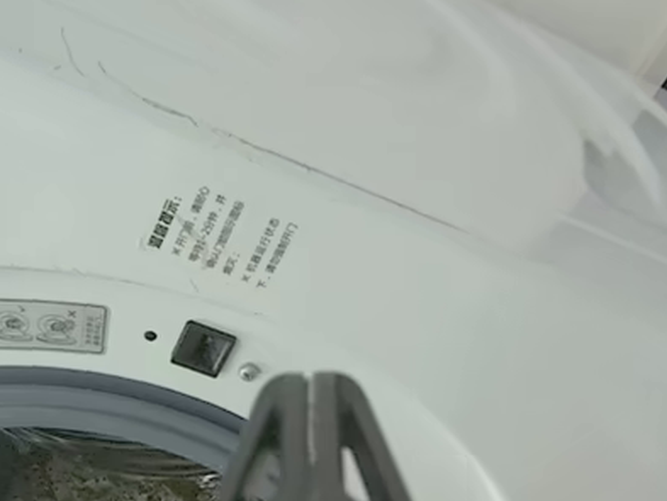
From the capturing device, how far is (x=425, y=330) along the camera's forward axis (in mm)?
325

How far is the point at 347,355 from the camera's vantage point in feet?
1.081

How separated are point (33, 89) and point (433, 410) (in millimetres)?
196

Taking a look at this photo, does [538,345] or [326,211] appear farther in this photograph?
[538,345]

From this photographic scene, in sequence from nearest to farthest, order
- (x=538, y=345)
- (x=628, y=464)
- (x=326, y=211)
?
(x=326, y=211)
(x=538, y=345)
(x=628, y=464)

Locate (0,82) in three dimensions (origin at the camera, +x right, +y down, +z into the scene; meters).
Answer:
(-0.105, -0.053, 0.267)

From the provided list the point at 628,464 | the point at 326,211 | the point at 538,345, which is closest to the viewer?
the point at 326,211

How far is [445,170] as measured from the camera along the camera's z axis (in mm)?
351

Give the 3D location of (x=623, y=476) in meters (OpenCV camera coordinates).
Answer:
(0.131, 0.102, 0.374)

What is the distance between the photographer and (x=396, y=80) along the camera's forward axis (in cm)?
42.8

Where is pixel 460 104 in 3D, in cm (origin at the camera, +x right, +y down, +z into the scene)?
(6.4, -7.4, 44.5)

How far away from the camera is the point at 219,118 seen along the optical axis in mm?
292

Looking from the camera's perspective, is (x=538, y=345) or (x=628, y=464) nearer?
(x=538, y=345)

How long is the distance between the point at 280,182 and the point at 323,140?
3.4 cm

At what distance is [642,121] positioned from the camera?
0.661 meters

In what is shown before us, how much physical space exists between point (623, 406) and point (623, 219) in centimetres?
10.1

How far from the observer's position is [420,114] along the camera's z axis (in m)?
0.402

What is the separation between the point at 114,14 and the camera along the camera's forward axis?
0.326 m

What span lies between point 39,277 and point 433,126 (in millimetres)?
186

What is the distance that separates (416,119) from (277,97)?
84 mm

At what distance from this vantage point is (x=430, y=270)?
1.020 feet

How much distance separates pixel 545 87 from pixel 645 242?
215mm
